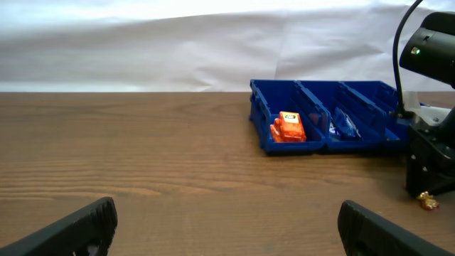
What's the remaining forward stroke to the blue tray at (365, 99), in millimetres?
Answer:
341
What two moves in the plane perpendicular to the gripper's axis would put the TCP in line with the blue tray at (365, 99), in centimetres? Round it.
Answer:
right 24, then down 6
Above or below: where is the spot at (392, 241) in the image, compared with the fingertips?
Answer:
below
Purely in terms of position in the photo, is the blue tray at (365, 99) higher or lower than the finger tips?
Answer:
higher
